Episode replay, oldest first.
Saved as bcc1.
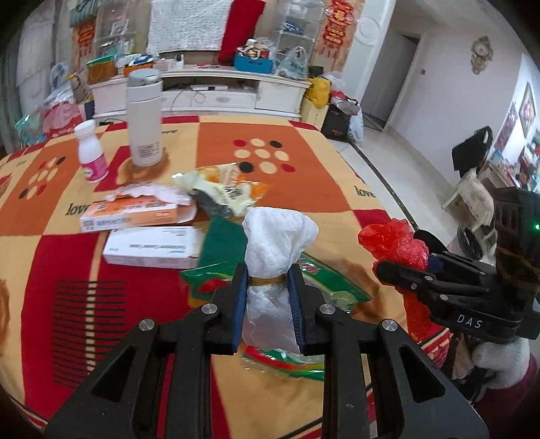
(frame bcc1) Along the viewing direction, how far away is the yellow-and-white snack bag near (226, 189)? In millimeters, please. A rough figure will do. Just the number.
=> 220
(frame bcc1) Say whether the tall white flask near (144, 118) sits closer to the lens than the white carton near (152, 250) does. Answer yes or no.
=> No.
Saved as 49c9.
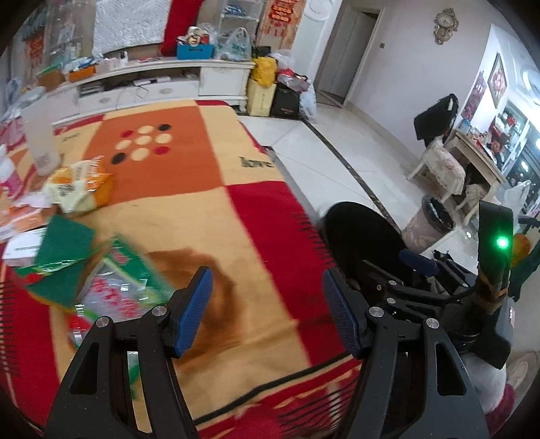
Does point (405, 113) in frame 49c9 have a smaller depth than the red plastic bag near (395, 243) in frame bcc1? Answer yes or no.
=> No.
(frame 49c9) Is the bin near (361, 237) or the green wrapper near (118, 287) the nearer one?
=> green wrapper
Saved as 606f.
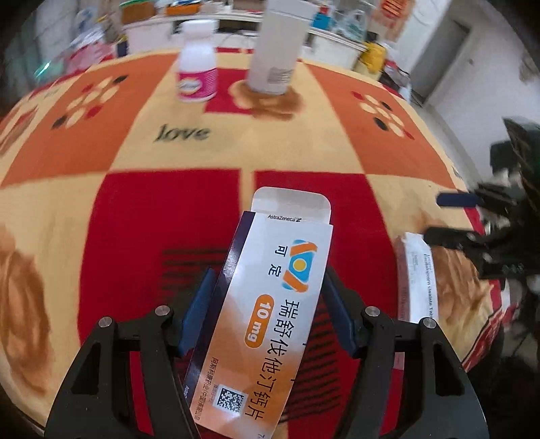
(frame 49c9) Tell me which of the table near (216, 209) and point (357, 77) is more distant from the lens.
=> point (357, 77)
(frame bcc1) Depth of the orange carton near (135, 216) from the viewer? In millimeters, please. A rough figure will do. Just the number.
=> 209
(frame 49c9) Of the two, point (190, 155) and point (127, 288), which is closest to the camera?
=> point (127, 288)
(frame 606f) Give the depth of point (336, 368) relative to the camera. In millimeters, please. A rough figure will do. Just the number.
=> 116
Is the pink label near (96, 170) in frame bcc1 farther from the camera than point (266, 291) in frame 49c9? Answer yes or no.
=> Yes.
